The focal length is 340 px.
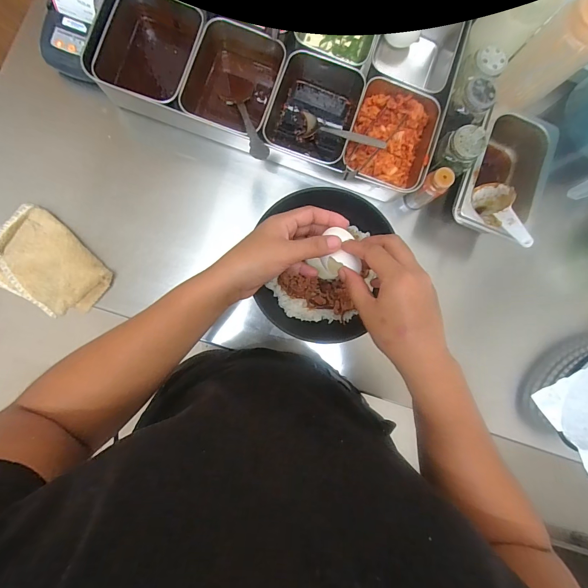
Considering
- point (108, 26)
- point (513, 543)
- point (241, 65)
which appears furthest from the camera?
point (241, 65)

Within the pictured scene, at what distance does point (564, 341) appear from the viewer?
0.523 m

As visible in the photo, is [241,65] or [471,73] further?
[241,65]

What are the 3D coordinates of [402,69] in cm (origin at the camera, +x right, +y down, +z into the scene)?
(16.3, -33.8, 50.8)

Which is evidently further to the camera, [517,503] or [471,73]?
[471,73]

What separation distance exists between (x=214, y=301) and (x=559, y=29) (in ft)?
1.566

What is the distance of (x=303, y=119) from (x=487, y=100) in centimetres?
22.6

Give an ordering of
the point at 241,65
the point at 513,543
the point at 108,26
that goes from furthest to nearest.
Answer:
the point at 241,65, the point at 108,26, the point at 513,543

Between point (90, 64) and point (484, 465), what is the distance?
1.887 ft

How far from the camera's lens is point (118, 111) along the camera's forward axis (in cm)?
46.5

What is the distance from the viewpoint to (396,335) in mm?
267

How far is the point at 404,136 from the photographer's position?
44.9 centimetres

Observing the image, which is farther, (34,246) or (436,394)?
(34,246)

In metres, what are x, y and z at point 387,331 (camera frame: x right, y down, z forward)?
(0.074, 0.030, 0.270)

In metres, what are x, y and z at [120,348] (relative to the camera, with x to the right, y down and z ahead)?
(-0.145, 0.046, 0.283)

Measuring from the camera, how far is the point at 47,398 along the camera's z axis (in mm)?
262

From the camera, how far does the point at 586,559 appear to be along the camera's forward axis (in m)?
1.180

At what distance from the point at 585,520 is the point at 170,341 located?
1834mm

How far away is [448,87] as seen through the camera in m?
0.444

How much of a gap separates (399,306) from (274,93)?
1.037 ft

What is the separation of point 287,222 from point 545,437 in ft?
1.619

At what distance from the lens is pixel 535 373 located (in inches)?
20.20

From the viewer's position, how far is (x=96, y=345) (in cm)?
28.6
